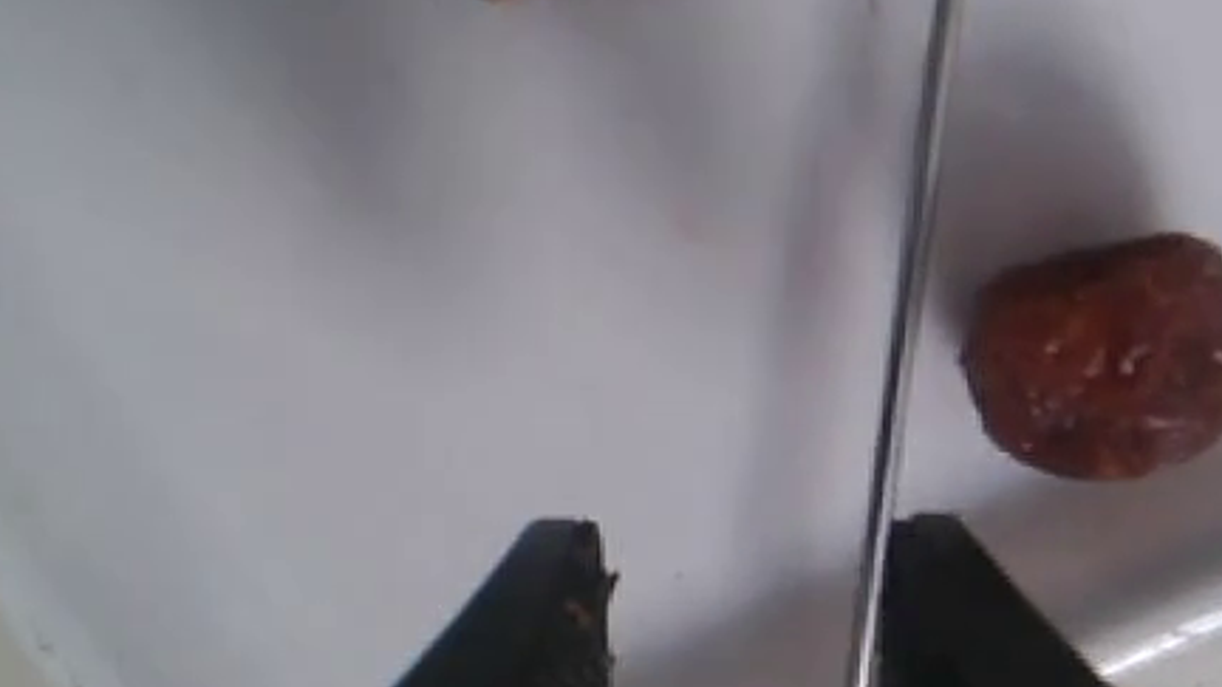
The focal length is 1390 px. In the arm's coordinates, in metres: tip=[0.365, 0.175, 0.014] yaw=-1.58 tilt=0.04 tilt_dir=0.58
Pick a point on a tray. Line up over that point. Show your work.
Tray: at (289, 267)
Going straight down, the gripper lands at: (750, 470)
Gap right in the picture: about -0.047 m
Gap up in the picture: about 0.022 m
Picture right, in the arm's axes = (cos(yaw), sin(yaw)) = (cos(-1.58), sin(-1.58)) = (-0.009, -1.000)
Picture up, in the arm's axes = (-sin(yaw), cos(yaw)) = (1.000, -0.009)
Move = gap right * picture right + gap up * picture up = -0.047 * (-0.009, -1.000) + 0.022 * (1.000, -0.009) = (0.022, 0.047) m
New position = tip + move = (0.365, 0.175) + (0.022, 0.047) = (0.387, 0.222) m
Length of the move = sqrt(0.022^2 + 0.047^2) = 0.052 m
Lined up before moving (within 0.02 m)? 0.052 >= 0.02, so no
